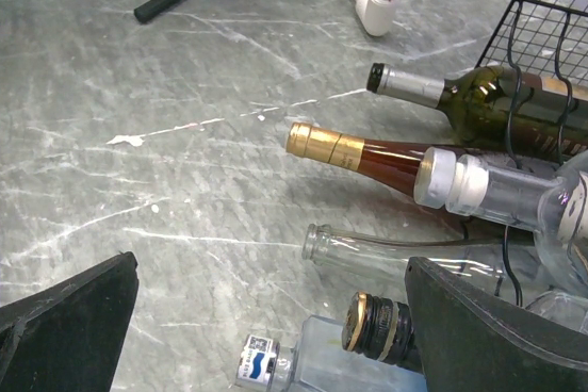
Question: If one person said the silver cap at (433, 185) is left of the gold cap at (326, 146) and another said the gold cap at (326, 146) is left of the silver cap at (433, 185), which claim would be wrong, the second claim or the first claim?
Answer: The first claim.

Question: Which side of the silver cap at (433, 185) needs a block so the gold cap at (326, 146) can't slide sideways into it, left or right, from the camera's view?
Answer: Left.

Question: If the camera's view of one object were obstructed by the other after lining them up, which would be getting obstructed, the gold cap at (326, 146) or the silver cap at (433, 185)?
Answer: The gold cap.

